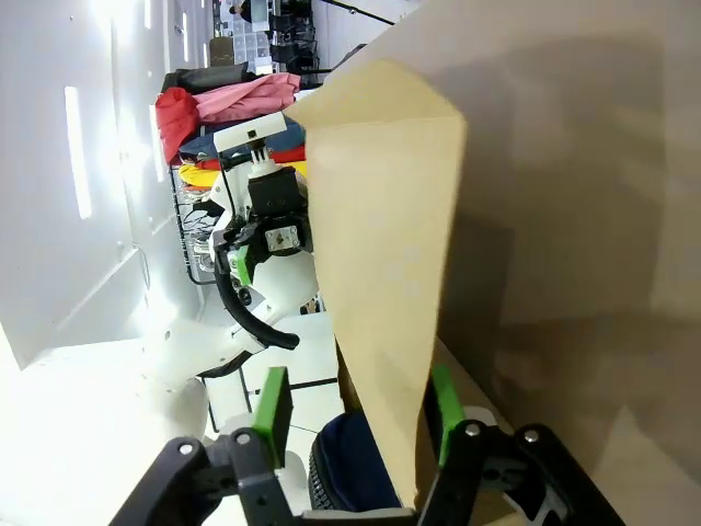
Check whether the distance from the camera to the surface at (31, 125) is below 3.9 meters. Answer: yes
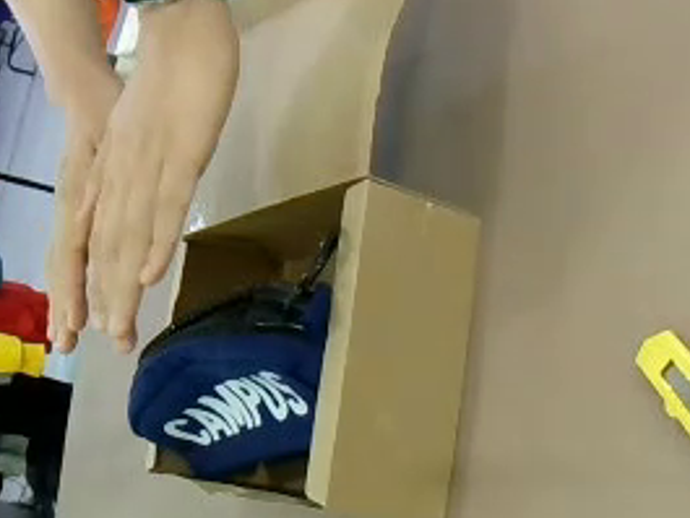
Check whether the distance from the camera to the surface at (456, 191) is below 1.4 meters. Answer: yes
